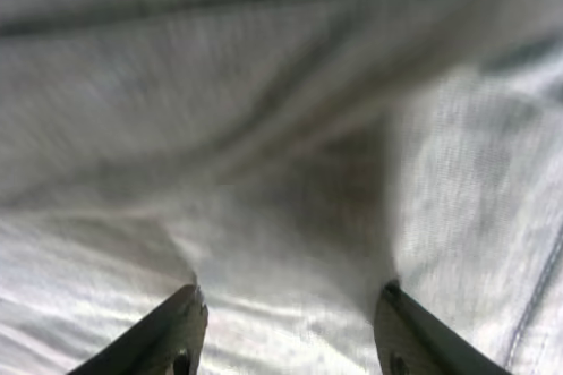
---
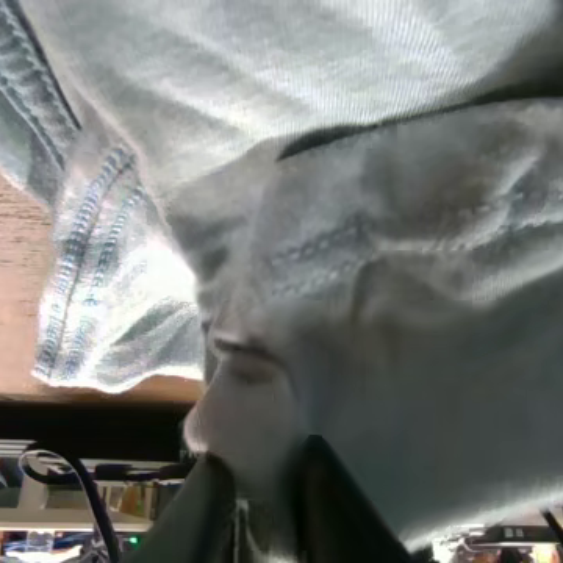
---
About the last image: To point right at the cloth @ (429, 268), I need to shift 3.8 cm to the right and 2.2 cm up.
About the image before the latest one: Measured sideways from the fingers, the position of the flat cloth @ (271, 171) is 0.4 cm to the left.
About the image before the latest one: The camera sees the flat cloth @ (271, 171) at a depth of 7.9 cm.
